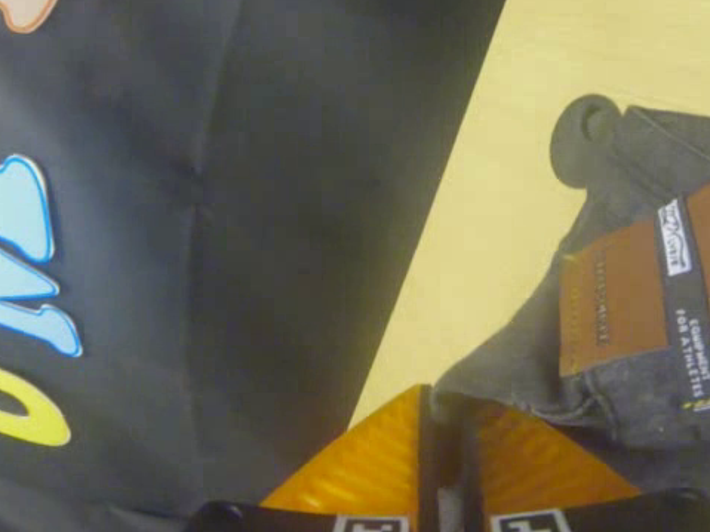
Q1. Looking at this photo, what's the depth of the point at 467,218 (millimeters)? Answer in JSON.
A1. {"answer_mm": 360}

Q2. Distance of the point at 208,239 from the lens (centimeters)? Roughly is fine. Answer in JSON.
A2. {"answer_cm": 48}

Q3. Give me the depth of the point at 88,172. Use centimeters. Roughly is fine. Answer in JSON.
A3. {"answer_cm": 41}

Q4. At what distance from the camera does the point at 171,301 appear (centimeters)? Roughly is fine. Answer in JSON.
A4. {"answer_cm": 52}

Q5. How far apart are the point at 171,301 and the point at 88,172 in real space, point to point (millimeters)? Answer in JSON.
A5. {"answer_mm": 185}

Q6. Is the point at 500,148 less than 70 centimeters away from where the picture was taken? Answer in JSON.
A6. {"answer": true}

